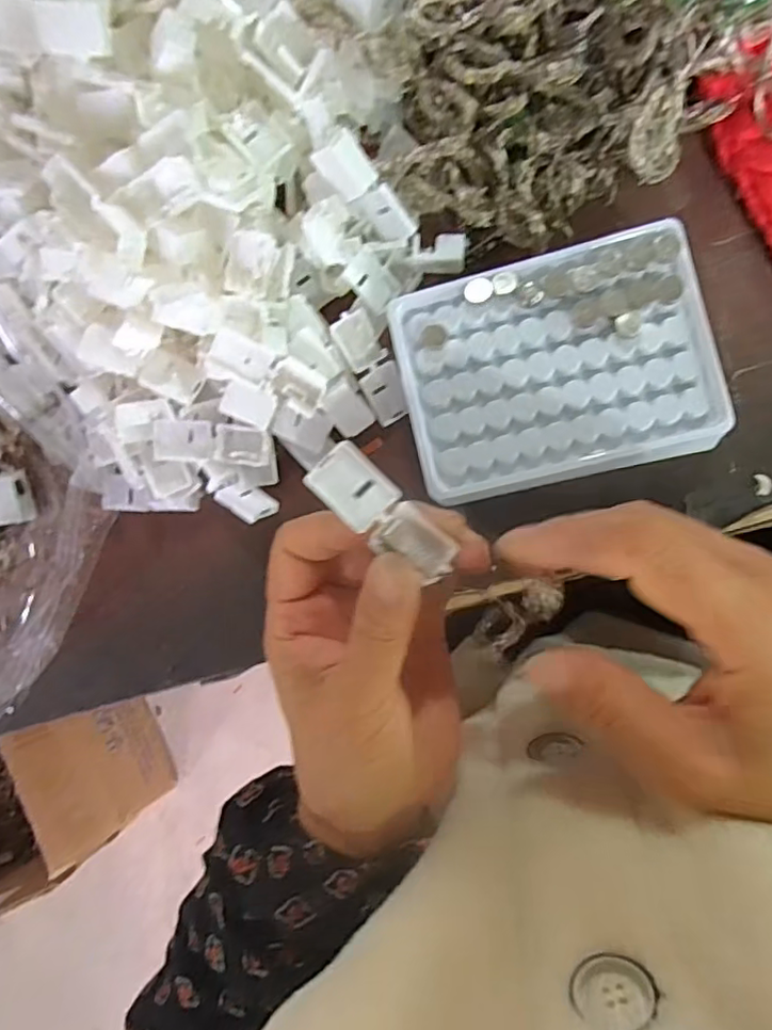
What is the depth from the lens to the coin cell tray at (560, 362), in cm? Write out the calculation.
Opposite edges: (407, 410), (711, 327)
Physical size parallel to the image plane ~ 14.3 cm
Size in pixels = sqrt((711 - 407)**2 + (410 - 327)**2) = 315 px
Focal length ~ 630 px
Depth = focal length * physical size / size in pixels = 630 * 14.3 / 315 = 28.6 cm
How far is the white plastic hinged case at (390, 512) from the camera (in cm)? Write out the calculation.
Opposite edges: (322, 458), (444, 578)
Physical size parallel to the image plane ~ 5.9 cm
Size in pixels = sqrt((444 - 322)**2 + (578 - 458)**2) = 171 px
Depth = focal length * physical size / size in pixels = 630 * 5.9 / 171 = 21.7 cm
